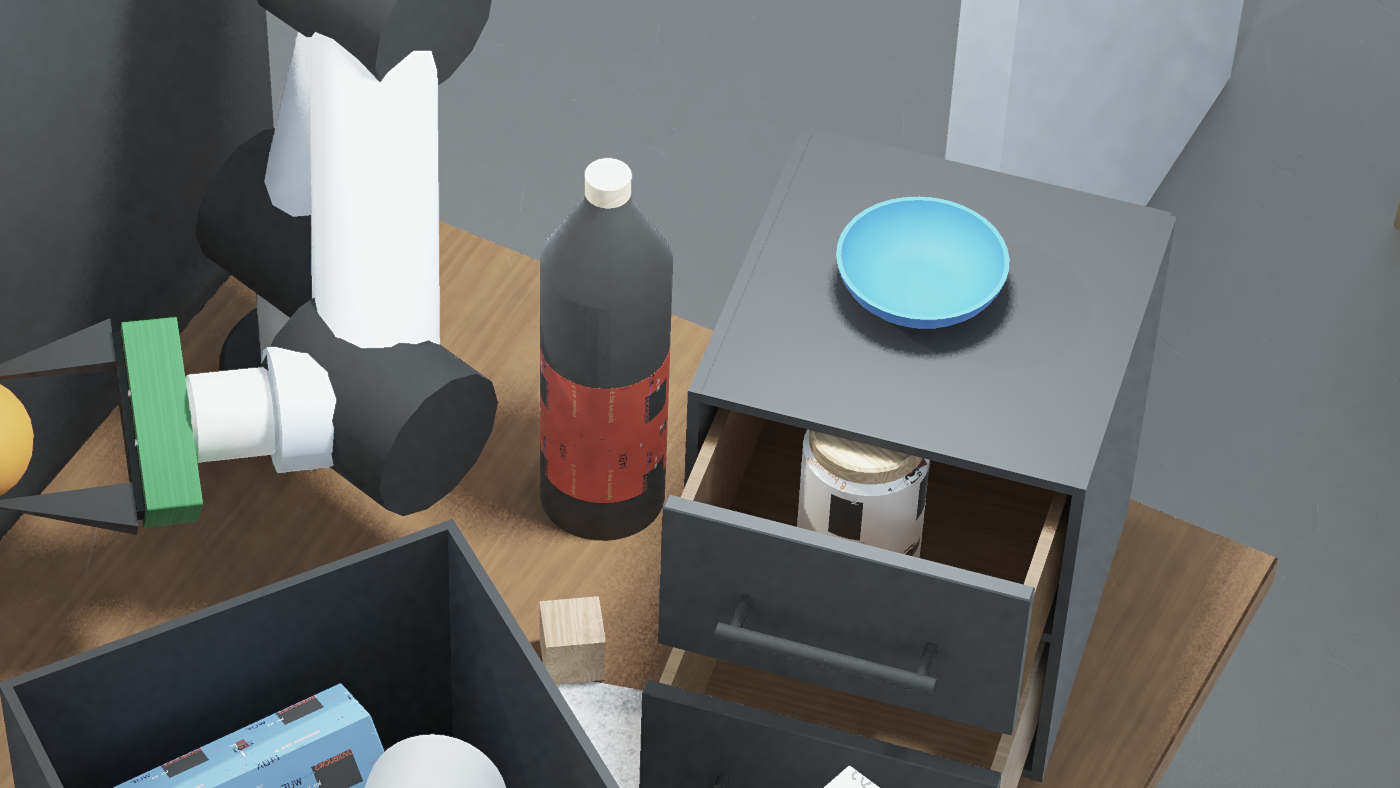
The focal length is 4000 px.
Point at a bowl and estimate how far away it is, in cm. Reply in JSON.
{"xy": [922, 261], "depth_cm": 255.8}
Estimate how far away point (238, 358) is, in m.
2.840
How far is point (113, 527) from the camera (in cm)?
259.2
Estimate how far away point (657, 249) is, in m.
2.622
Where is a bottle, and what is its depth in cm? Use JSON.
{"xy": [604, 362], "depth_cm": 264.8}
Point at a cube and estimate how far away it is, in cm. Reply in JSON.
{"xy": [572, 639], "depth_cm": 266.7}
